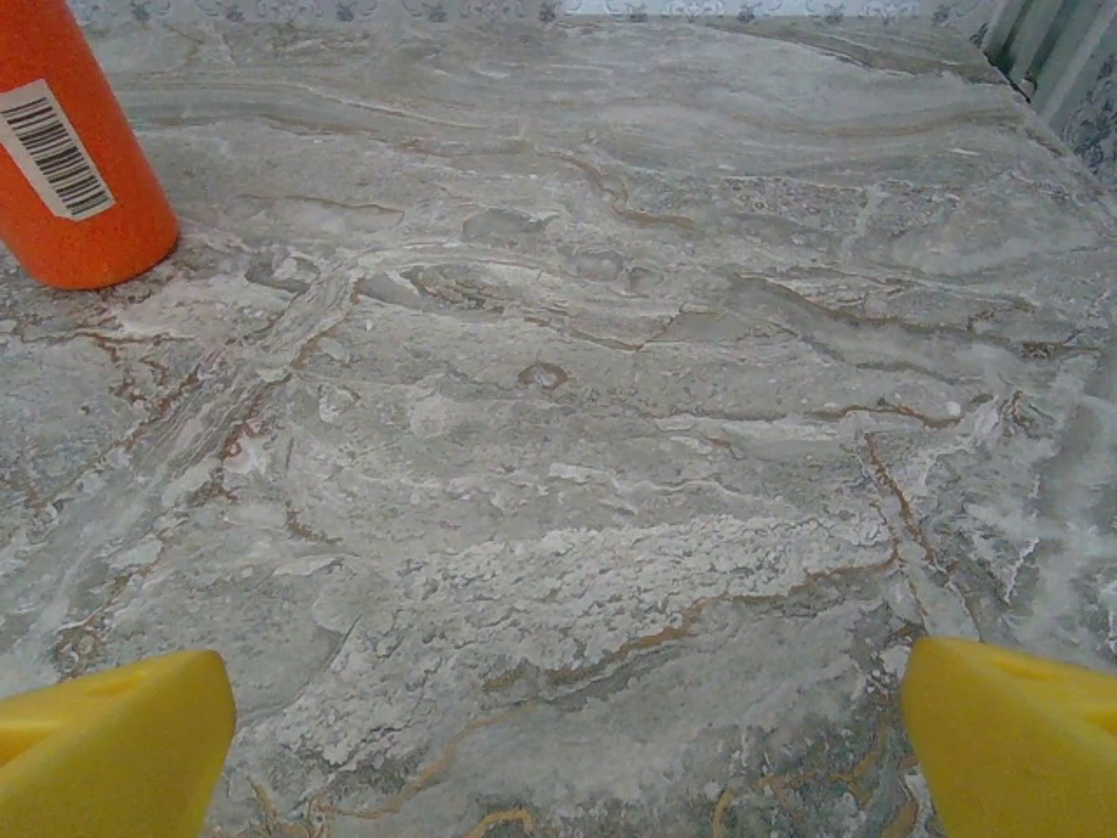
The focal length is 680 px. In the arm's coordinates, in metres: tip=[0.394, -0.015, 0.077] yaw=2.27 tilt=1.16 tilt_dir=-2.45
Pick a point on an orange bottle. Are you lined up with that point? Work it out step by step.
Orange bottle: pixel (88, 217)
Going straight down, the gripper lands at: (564, 788)
Error right in the image ~ -0.150 m
Error up in the image ~ 0.155 m
Image right, in the arm's axes = (cos(yaw), sin(yaw)) = (cos(2.27), sin(2.27)) = (-0.644, 0.765)
Image up, in the arm's axes = (-sin(yaw), cos(yaw)) = (-0.765, -0.644)
Move = error right * image right + error up * image up = -0.150 * (-0.644, 0.765) + 0.155 * (-0.765, -0.644) = (-0.022, -0.215) m
Target = tip + move = (0.394, -0.015) + (-0.022, -0.215) = (0.372, -0.230) m
Distance to move = sqrt((-0.022)**2 + (-0.215)**2) = 0.216 m
Lined up (within 0.02 m)? 0.216 >= 0.02, so no
